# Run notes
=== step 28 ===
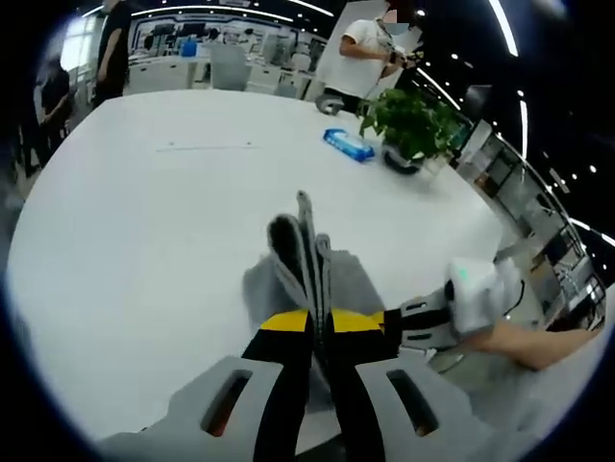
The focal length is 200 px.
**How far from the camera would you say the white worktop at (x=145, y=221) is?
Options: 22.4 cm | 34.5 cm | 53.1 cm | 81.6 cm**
22.4 cm

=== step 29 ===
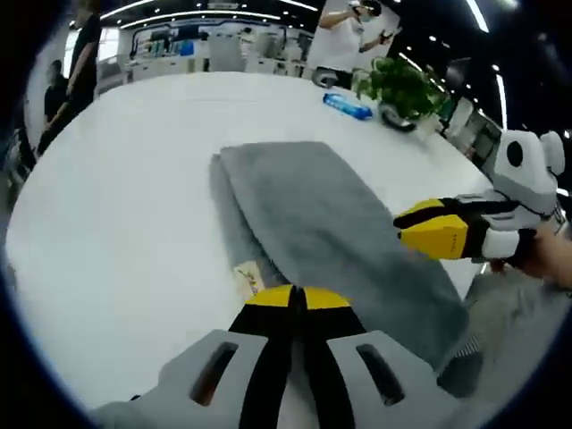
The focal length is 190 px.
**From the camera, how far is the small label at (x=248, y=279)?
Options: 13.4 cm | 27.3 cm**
13.4 cm

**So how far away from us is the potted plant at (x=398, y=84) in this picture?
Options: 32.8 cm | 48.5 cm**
48.5 cm

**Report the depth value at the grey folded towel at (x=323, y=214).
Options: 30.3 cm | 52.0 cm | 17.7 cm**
17.7 cm

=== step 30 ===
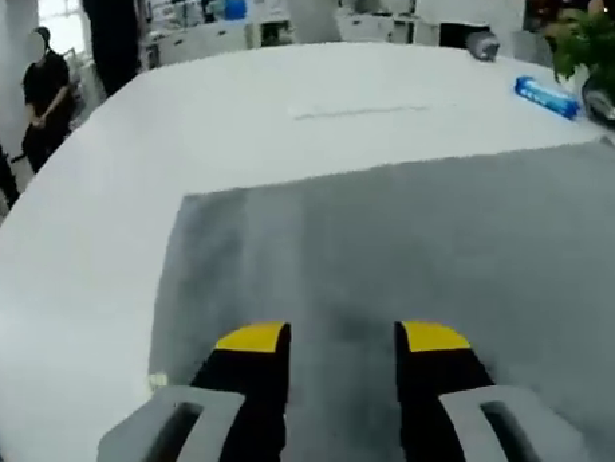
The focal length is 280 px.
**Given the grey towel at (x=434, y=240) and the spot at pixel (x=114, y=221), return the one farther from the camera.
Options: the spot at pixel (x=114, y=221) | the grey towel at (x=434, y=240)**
the spot at pixel (x=114, y=221)

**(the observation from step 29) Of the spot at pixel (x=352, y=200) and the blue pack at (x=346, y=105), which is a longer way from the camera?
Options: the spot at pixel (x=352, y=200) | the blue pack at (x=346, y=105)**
the blue pack at (x=346, y=105)

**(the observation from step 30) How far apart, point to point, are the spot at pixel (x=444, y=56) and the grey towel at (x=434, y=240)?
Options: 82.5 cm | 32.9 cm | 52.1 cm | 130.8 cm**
82.5 cm

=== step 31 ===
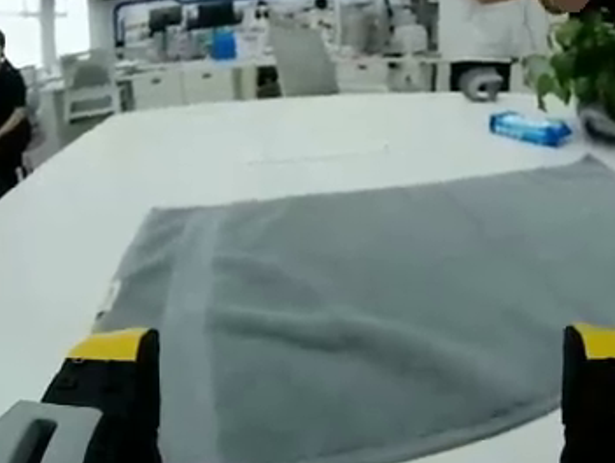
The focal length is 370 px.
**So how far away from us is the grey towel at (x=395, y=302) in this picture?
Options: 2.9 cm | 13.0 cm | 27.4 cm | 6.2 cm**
27.4 cm

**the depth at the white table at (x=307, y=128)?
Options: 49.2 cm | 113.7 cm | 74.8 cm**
74.8 cm

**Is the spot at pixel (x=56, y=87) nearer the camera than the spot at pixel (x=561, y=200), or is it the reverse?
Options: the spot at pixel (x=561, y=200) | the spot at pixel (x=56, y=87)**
the spot at pixel (x=561, y=200)

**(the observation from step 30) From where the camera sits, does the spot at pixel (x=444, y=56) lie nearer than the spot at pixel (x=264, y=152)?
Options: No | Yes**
No

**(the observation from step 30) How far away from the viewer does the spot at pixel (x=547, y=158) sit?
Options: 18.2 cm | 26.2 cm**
26.2 cm

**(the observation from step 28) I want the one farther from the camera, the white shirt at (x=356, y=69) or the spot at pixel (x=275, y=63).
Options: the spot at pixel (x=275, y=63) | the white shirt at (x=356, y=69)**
the spot at pixel (x=275, y=63)

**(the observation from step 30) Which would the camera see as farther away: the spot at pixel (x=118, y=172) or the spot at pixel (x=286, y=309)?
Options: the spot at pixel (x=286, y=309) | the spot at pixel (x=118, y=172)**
the spot at pixel (x=118, y=172)

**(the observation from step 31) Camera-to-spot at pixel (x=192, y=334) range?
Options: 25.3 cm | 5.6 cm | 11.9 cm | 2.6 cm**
25.3 cm

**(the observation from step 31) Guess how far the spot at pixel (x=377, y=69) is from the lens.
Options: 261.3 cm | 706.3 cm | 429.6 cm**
261.3 cm

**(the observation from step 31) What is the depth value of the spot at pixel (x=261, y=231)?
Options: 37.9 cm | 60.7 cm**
37.9 cm

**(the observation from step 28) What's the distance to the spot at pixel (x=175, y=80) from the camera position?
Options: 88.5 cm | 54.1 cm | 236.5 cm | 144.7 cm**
144.7 cm

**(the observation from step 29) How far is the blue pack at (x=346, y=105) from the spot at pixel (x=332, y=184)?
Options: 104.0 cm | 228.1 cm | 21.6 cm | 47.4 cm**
47.4 cm

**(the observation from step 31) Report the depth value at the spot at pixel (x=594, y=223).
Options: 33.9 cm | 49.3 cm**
33.9 cm

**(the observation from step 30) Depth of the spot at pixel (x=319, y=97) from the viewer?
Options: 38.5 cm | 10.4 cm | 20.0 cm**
38.5 cm

